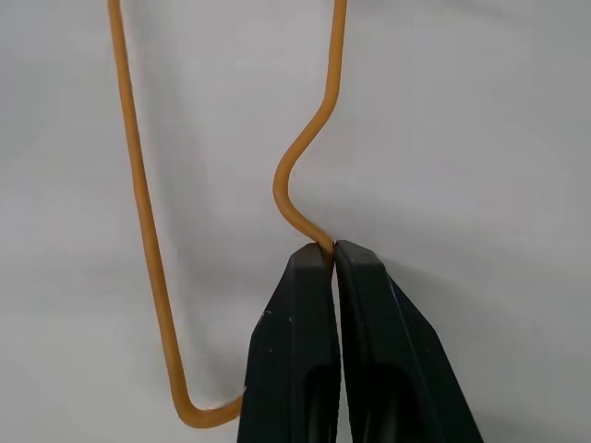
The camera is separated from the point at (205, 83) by 12.9 centimetres.
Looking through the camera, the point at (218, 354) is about 10.3 centimetres away.
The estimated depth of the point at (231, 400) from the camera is 10.0 centimetres.
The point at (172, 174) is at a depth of 11.8 centimetres.
